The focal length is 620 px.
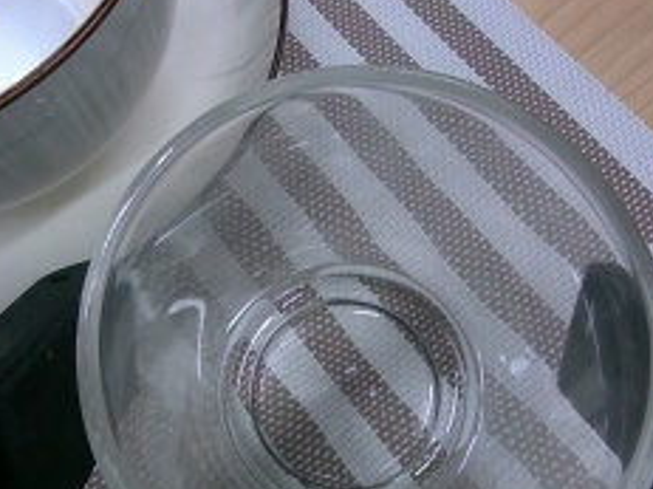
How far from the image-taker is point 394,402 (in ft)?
0.505

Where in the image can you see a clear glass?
(377, 349)

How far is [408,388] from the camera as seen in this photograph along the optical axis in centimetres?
15.5

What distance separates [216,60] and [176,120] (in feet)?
0.066

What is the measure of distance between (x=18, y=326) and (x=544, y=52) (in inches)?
6.73

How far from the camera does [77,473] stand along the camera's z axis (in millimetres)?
80

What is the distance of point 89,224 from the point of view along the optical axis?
0.541ft

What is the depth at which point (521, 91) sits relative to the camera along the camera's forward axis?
18.7cm

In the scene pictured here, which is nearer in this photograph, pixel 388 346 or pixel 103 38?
pixel 103 38

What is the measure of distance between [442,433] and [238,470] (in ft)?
0.162

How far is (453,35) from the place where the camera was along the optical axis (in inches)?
7.63

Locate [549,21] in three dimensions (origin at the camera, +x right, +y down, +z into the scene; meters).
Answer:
(0.069, -0.069, 0.196)

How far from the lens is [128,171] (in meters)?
0.172

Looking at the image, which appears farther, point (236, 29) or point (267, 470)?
point (236, 29)

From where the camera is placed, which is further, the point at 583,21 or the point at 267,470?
the point at 583,21

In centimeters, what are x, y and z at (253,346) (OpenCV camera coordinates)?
(-1.9, 2.6, 15.5)

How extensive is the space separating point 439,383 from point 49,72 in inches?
4.33

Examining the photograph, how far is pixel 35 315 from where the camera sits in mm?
78
